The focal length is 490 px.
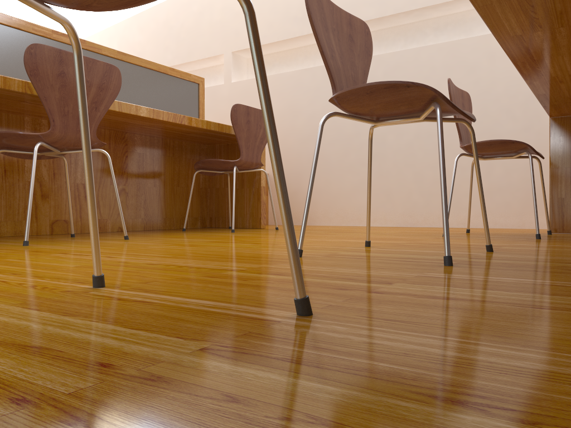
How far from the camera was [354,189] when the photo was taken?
358 centimetres

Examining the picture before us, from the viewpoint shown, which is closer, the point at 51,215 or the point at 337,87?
the point at 337,87

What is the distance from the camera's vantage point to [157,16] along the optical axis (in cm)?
471

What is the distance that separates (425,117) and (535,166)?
6.65ft

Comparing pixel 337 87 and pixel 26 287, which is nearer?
pixel 26 287

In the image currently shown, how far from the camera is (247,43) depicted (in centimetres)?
411

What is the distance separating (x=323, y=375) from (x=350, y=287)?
1.28 ft

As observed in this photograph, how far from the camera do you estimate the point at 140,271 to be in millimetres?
927

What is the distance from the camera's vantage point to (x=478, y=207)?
3.11 metres

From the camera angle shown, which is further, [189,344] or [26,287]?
[26,287]

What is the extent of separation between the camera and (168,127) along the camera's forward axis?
2618 mm

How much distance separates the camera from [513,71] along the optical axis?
118 inches

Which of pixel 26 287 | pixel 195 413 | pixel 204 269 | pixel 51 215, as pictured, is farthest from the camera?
pixel 51 215

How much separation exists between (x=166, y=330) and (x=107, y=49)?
2626 mm

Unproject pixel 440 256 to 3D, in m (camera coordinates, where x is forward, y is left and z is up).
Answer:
(1.22, -0.38, -0.10)

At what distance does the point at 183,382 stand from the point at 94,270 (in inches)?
18.0

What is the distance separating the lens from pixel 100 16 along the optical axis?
5.38 metres

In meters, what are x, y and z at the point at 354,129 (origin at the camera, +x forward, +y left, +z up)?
(3.58, -0.50, 0.62)

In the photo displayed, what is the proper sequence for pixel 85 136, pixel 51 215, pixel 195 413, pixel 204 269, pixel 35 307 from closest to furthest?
pixel 195 413, pixel 35 307, pixel 85 136, pixel 204 269, pixel 51 215

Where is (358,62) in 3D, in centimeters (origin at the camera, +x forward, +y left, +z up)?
(143, -21, 44)

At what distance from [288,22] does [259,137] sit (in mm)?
1535

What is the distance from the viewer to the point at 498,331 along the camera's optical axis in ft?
1.51

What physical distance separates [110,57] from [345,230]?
5.34 feet
